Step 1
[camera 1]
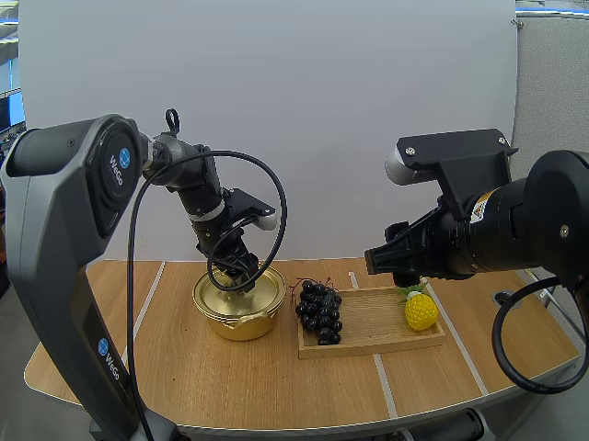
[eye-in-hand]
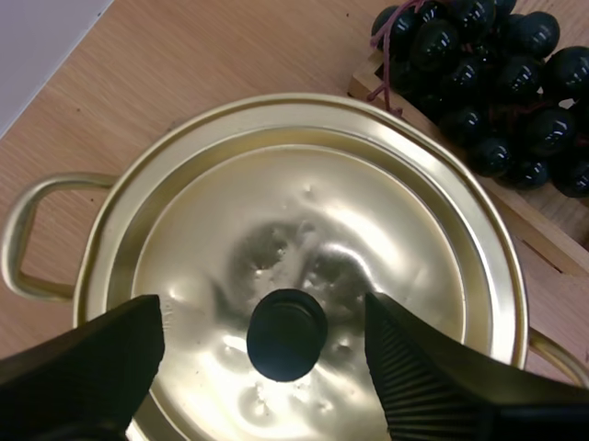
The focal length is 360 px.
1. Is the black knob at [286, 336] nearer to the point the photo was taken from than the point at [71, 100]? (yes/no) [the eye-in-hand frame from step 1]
Yes.
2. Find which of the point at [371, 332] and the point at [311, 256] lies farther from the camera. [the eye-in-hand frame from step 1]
The point at [311, 256].
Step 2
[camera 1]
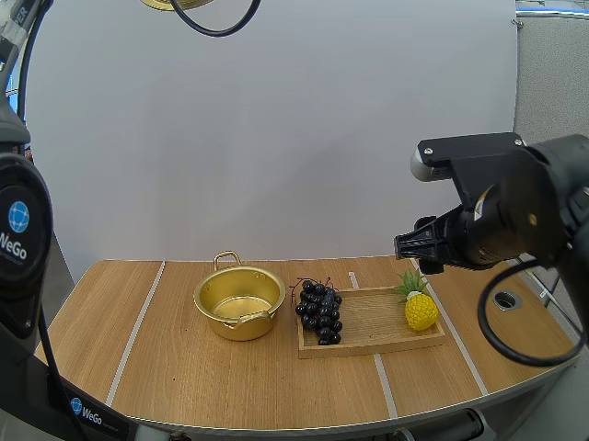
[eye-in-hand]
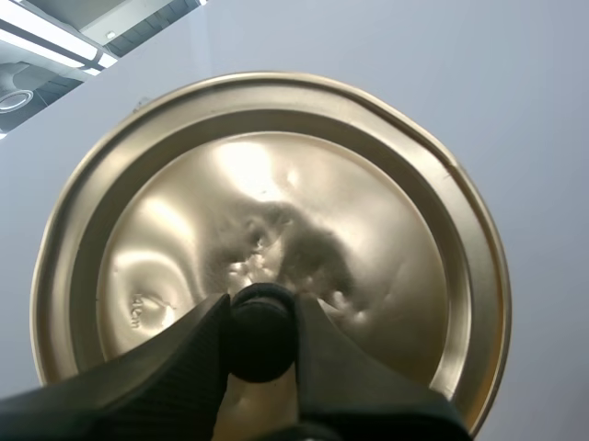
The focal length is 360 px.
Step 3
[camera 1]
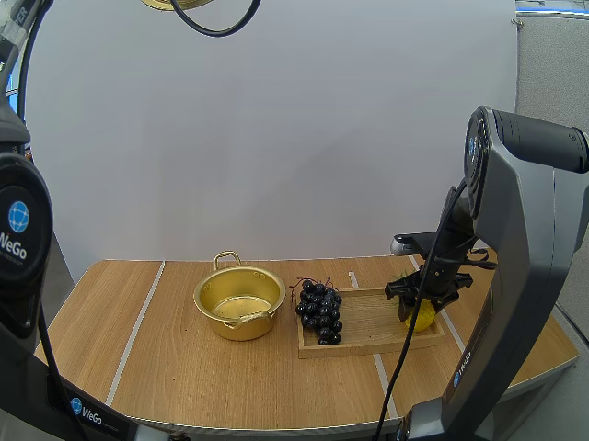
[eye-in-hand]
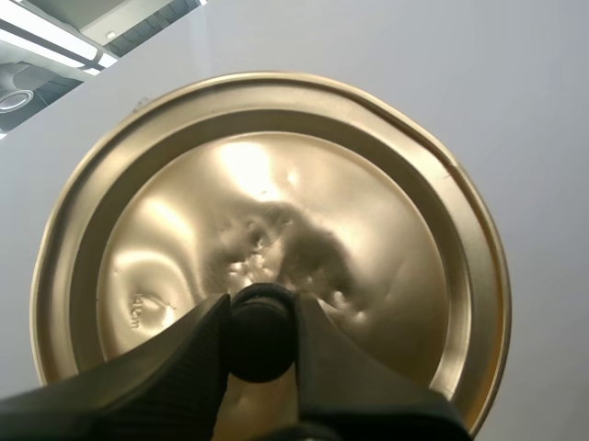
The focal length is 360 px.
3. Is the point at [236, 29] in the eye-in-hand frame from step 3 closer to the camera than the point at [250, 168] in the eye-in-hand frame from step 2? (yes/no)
No.
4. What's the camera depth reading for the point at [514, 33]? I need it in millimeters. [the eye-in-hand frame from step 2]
~318 millimetres.
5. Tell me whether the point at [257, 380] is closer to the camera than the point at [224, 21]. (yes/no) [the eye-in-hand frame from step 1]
Yes.
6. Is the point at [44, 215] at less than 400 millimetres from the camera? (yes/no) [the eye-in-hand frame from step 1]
Yes.
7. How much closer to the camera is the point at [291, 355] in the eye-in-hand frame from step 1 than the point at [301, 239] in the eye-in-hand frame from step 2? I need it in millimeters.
41 millimetres.
